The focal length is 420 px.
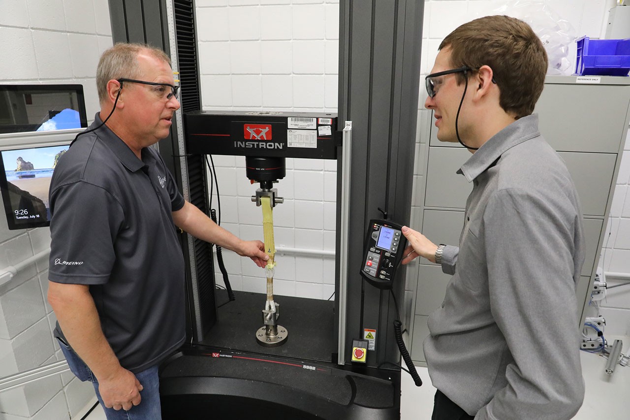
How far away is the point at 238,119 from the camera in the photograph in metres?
1.57

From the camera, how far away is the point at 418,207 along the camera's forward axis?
2.49 meters

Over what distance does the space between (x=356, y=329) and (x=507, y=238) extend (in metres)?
1.07

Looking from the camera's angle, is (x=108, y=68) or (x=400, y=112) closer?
(x=108, y=68)

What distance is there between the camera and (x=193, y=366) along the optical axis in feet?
5.50

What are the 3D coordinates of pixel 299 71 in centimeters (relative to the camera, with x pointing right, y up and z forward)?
(-9, 78, 235)

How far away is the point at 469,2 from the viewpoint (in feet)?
7.36

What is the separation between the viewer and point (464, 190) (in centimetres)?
210

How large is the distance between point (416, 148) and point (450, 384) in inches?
66.4

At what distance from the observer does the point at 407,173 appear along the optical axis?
1.51 m

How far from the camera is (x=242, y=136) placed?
1571 millimetres

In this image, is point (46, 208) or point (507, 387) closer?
point (507, 387)

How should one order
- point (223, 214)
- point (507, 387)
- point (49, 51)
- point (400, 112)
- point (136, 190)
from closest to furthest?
point (507, 387) → point (136, 190) → point (400, 112) → point (49, 51) → point (223, 214)

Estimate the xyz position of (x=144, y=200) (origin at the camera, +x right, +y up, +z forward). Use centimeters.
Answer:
(-50, 3, 122)

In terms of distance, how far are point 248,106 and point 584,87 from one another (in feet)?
5.68

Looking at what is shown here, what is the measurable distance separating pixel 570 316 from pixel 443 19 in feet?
6.53

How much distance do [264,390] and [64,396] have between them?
1.08 metres

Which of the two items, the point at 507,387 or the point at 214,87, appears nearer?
the point at 507,387

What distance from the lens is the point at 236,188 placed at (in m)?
2.61

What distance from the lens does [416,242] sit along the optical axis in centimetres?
140

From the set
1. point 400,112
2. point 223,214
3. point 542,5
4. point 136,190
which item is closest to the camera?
point 136,190

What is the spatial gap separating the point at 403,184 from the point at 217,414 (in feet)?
3.69

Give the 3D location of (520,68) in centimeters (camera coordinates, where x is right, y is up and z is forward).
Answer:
(43, 30, 88)
